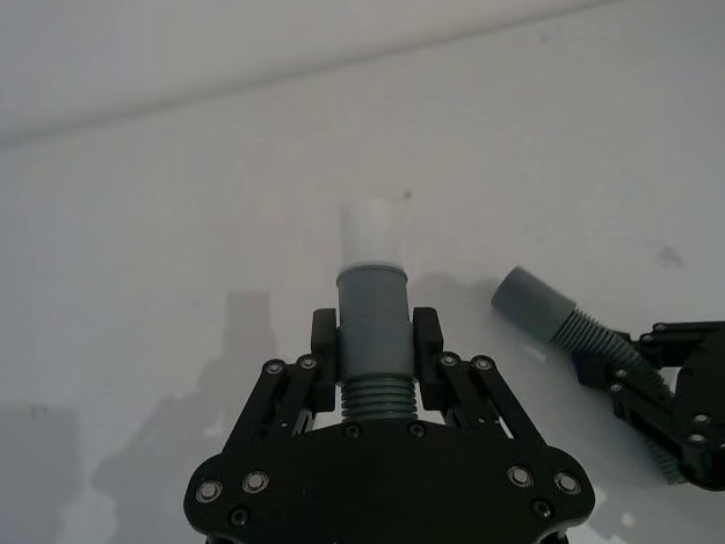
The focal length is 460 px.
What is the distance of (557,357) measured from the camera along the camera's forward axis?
0.27m

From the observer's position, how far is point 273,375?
0.15m

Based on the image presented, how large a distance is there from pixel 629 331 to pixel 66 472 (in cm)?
31.3

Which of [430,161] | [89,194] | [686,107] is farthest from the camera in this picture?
[686,107]

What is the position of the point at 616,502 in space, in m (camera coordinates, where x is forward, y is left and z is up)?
(0.231, -0.129, -0.117)

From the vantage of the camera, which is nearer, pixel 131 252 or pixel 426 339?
pixel 426 339

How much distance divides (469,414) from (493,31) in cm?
41.8

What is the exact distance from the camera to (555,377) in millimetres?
260

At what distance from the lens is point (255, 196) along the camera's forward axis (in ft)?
0.94

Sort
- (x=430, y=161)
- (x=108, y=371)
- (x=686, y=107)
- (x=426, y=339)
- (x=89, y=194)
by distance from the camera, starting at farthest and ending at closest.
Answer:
(x=686, y=107) → (x=430, y=161) → (x=89, y=194) → (x=108, y=371) → (x=426, y=339)

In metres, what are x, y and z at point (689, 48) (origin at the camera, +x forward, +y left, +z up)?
(0.485, -0.348, 0.238)

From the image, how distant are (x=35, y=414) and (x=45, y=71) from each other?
0.24m

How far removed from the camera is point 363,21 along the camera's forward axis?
39.6 cm

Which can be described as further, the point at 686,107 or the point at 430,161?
the point at 686,107

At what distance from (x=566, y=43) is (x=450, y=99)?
175 millimetres

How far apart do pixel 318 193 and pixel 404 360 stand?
168mm

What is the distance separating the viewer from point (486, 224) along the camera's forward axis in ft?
1.01

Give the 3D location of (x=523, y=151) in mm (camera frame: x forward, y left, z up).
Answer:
(354, -125, 94)

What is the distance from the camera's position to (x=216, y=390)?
0.728ft

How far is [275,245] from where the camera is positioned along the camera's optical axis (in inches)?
10.64

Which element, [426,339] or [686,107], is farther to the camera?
[686,107]

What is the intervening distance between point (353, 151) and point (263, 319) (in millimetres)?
142

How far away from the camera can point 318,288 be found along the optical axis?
10.25 inches
